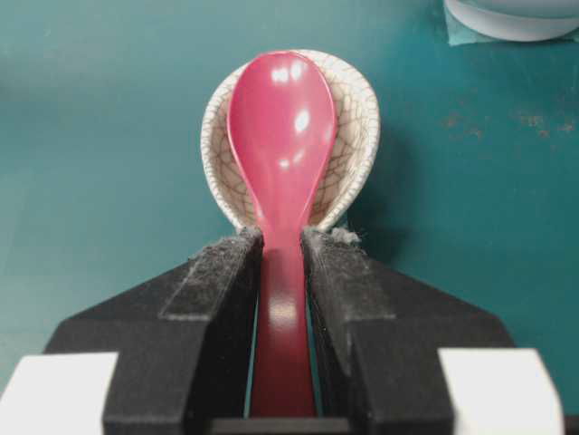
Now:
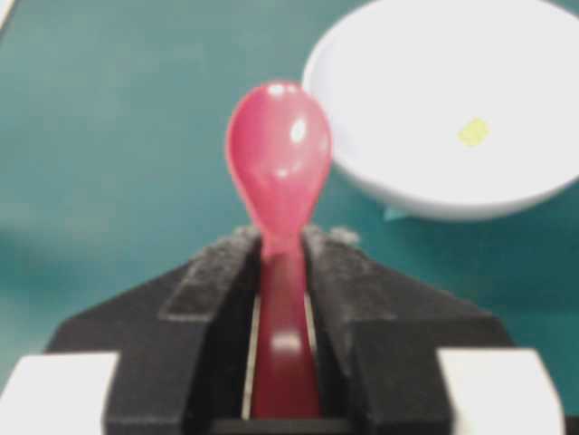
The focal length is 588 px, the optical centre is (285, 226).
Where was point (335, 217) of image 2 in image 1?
[385, 44]
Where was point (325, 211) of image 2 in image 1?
[372, 38]
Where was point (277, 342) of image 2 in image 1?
moved
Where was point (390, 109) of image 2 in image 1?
out of view
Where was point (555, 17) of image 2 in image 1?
out of view
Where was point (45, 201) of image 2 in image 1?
[26, 32]
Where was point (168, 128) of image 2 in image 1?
out of view
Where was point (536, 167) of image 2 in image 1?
out of view
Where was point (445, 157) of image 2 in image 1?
out of view
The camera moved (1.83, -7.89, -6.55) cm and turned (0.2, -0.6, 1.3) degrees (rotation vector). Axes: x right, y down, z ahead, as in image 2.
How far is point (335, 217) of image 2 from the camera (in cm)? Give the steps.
Same point in image 1: (385, 44)
Lens distortion: small
Corrected for the turn = (385, 44) rotated by (-0.2, 0.6, -1.3) degrees = (387, 44)
Disparity in y = 44 - 217 = -173 px
Pixels from centre = 44 - 226 = -182 px
Depth = (focal length × move down - pixels from centre × move ahead) / disparity = (588 × (-7.89) - (-182) × (-6.55)) / (-173) = (-4639.32 - 1192.1) / (-173) = -5831.42 / (-173) = 33.7 cm
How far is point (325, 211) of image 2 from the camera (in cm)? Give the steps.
Same point in image 1: (372, 38)
Lens distortion: small
Corrected for the turn = (372, 38) rotated by (-0.2, 0.6, -1.3) degrees = (374, 38)
Disparity in y = 38 - 211 = -173 px
Pixels from centre = 38 - 226 = -188 px
Depth = (focal length × move down - pixels from centre × move ahead) / disparity = (588 × (-7.89) - (-188) × (-6.55)) / (-173) = (-4639.32 - 1231.4) / (-173) = -5870.72 / (-173) = 33.9 cm
